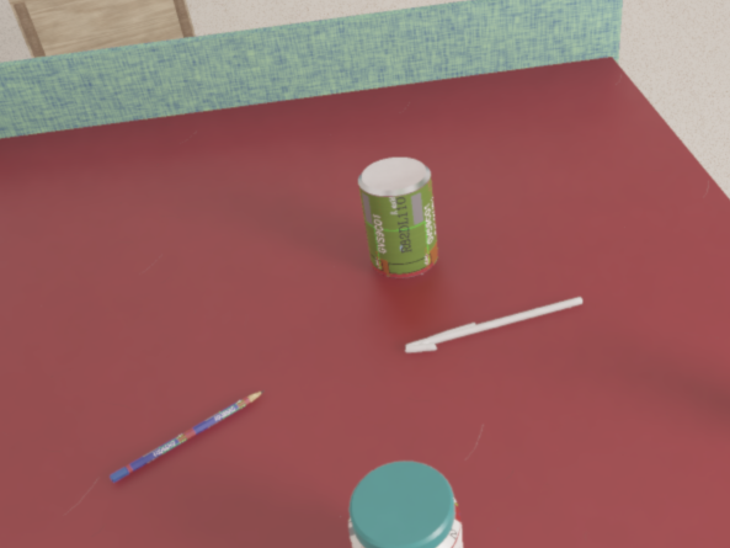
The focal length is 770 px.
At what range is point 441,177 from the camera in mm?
974

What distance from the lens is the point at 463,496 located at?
0.59 meters

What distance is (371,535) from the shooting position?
462mm

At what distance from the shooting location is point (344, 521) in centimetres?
58.5

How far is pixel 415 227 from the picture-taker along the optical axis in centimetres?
77.7

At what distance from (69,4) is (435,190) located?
56.67 inches

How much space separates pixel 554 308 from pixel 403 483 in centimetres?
31.3

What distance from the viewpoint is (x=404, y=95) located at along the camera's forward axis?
3.897ft

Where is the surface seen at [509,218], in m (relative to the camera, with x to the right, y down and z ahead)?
(0.167, -0.064, 0.881)

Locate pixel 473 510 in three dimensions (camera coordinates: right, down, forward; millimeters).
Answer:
(82, 179, 576)

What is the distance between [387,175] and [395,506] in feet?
1.27

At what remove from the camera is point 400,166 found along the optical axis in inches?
30.95

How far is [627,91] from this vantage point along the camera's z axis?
110.2 centimetres

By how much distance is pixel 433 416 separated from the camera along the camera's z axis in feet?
2.15

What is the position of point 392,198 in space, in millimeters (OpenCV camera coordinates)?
(27, -74, 752)

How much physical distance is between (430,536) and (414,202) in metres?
0.38

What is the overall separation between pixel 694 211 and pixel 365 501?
0.56 metres

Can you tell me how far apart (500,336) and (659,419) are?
0.543 ft
